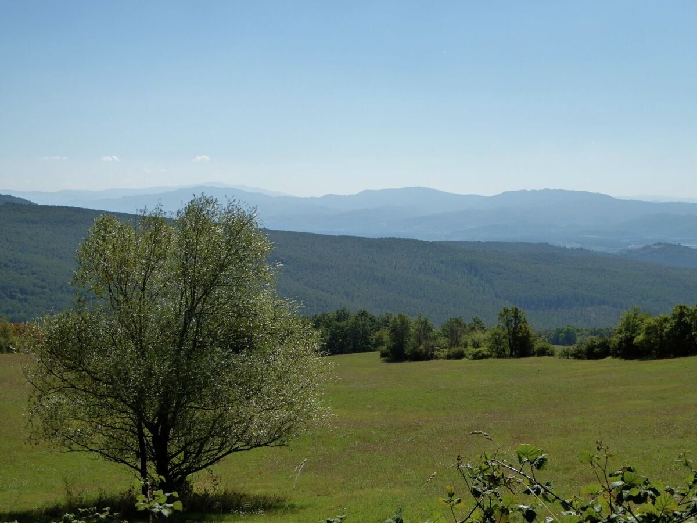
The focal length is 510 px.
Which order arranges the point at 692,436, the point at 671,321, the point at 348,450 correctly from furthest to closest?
the point at 671,321, the point at 348,450, the point at 692,436

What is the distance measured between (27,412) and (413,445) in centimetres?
2075

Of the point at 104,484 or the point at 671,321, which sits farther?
the point at 671,321

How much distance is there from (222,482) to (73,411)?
1038 centimetres

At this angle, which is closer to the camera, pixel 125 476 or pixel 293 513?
pixel 293 513

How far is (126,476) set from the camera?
28.7m

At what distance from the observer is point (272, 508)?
66.1 ft

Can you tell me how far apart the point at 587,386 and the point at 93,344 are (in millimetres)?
41803

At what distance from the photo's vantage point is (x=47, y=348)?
1848 cm

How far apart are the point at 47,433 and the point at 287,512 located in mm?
9177

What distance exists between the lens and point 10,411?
4212 centimetres

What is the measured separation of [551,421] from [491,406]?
9616mm

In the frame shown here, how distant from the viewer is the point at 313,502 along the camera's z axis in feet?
68.3

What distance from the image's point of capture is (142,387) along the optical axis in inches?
696

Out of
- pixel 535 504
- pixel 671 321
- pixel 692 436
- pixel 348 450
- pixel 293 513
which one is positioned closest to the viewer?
pixel 535 504

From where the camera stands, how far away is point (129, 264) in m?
19.9

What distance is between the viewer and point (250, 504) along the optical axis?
20234 mm

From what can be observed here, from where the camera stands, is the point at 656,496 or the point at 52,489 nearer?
the point at 656,496

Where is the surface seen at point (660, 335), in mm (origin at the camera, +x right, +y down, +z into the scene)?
(36813, 8680, 60250)

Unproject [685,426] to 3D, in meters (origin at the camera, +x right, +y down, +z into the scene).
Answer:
(17.67, 8.65, 26.78)

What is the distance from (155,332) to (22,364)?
19.2 ft

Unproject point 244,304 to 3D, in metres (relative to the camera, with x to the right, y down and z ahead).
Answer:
(-4.07, 1.67, 20.00)

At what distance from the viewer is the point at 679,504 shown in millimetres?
3850
